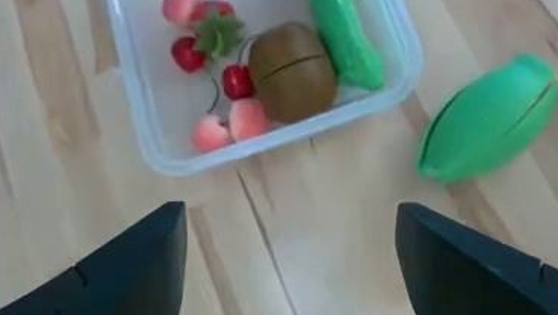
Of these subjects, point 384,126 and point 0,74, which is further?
point 0,74

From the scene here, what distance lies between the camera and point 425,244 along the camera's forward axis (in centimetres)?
9.4

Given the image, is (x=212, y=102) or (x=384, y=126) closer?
(x=384, y=126)

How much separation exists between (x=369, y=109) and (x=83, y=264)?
25.2 cm

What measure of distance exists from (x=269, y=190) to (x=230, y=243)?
0.04 metres

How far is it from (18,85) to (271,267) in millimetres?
257

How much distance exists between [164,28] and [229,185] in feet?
0.45

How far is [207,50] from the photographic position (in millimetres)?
349

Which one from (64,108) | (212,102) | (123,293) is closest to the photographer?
(123,293)

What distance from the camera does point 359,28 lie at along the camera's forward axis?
0.32 metres

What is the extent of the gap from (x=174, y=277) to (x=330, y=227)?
240 millimetres

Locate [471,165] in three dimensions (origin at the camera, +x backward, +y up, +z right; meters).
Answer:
(-0.284, -0.004, 0.109)

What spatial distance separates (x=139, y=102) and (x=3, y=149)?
125 millimetres

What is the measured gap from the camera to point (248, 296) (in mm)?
328

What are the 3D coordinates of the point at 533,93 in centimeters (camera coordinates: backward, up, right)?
(-27.2, 3.5, 13.9)

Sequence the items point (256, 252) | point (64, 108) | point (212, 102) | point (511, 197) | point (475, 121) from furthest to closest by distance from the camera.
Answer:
point (64, 108)
point (212, 102)
point (256, 252)
point (511, 197)
point (475, 121)

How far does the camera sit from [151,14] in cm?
38.0

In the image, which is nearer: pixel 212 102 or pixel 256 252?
pixel 256 252

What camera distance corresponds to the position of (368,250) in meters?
0.32

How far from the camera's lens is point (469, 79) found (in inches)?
12.68

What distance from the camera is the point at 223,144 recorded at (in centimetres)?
32.9

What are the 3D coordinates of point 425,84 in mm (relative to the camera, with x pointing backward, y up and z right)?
(-327, 49, 97)

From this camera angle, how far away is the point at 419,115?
32.5 cm
